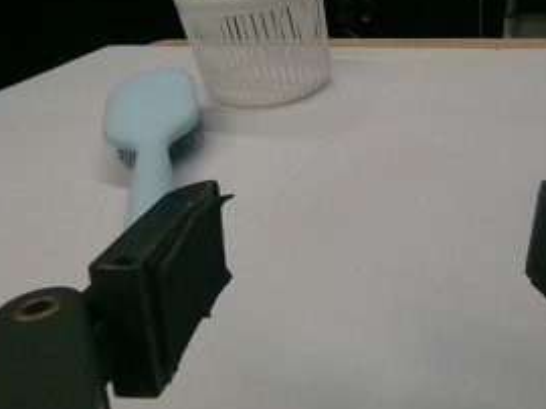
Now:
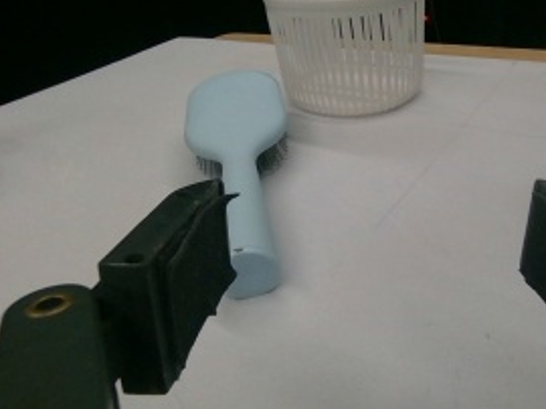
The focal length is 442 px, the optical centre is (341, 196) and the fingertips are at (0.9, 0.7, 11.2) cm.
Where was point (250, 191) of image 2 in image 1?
[161, 175]
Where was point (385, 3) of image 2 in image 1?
out of view
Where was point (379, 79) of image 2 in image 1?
[292, 72]
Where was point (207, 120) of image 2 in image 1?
[124, 114]
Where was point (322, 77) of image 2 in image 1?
[241, 73]
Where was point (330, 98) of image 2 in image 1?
[246, 91]
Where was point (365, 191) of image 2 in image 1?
[270, 168]
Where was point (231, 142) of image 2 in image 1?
[145, 133]
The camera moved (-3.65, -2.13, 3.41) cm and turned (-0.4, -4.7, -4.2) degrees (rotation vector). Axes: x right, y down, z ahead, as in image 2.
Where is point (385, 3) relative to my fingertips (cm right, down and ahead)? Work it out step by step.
Match in image 1: out of view, so can't triangulate
Estimated depth: about 30.8 cm
Right of the camera: about 3.1 cm
Down from the camera: about -13.6 cm
From the fingertips = (right, down, depth) - fingertips = (3.1, -13.6, 30.8) - (0.9, 0.7, 11.2) = (2.2, -14.3, 19.6) cm
Between the fingers? no
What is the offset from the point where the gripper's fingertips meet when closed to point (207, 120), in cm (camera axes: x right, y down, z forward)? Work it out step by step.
Match in image 1: (124, 114)
Lens distortion: small
Corrected for the turn = (124, 114) rotated by (0.4, 4.7, 4.2) degrees = (173, 100)
Shift in x = 173 - 207 = -34 px
Pixels from centre = 173 - 341 = -168 px
Depth = (focal length * move right - pixels from centre * move ahead) / shift = (442 * (-3.65) - (-168) * 3.41) / (-34) = (-1613.3 - (-572.88)) / (-34) = -1040.42 / (-34) = 30.6 cm
Right of the camera = (x - centre x) * depth / focal length = (207 - 341) * 30.6 / 442 = -9.3 cm
Down from the camera = (y - centre y) * depth / focal length = (120 - 196) * 30.6 / 442 = -5.3 cm
From the fingertips = (right, down, depth) - fingertips = (-9.3, -5.3, 30.6) - (0.9, 0.7, 11.2) = (-10.2, -6.0, 19.4) cm
Between the fingers? no
